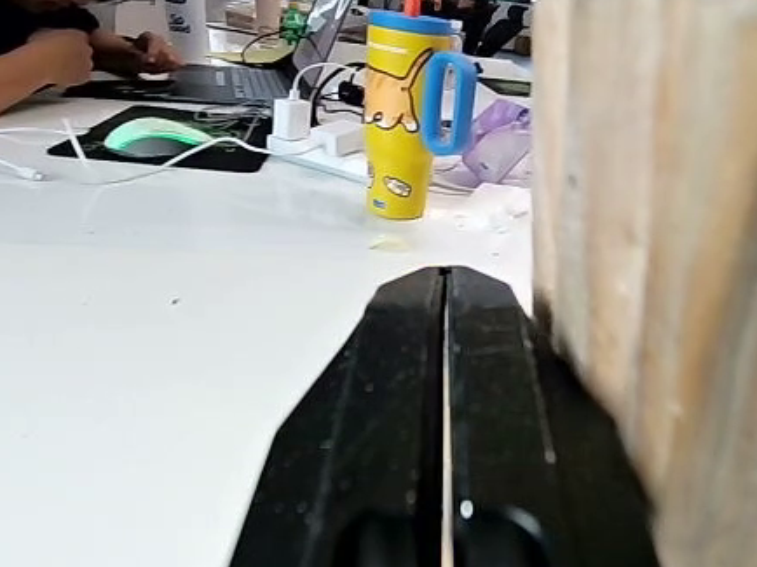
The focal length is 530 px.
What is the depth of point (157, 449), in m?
0.268
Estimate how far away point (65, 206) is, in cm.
50.0
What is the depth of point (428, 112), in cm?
53.0
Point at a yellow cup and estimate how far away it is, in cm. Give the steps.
Position in the image: (407, 49)
Opposite edges: (414, 218), (423, 17)
Apparent size = sqrt((423 - 414)^2 + (218 - 17)^2) = 201 px
Actual size: about 20.6 cm
Distance = focal length * actual size / apparent size = 530 * 20.6 / 201 = 54.3 cm
